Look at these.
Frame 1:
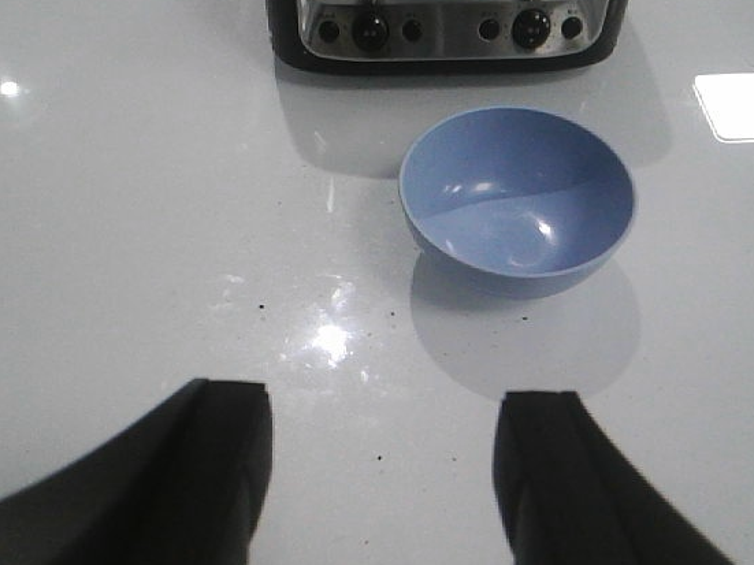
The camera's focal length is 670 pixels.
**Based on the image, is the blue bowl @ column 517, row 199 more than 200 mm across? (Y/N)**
N.

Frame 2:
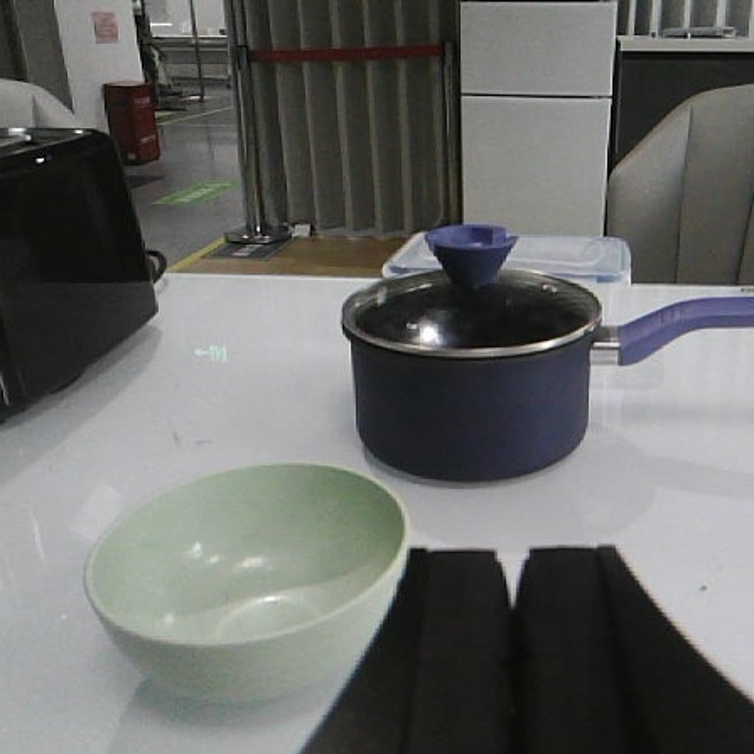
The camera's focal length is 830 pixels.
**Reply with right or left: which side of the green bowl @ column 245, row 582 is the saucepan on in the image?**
Right.

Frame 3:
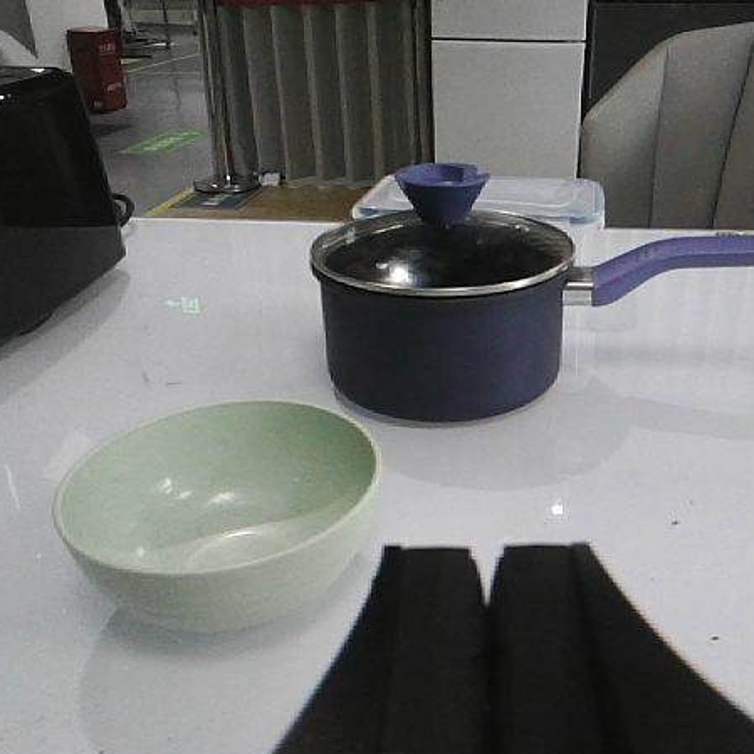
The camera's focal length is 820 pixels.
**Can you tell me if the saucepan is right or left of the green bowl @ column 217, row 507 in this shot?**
Right.

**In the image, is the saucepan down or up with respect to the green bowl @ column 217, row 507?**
Up.

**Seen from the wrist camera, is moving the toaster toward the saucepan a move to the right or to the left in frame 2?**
Right.

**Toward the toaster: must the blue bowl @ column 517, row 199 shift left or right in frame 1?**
Left.

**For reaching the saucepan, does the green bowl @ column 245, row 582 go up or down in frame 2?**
Up.

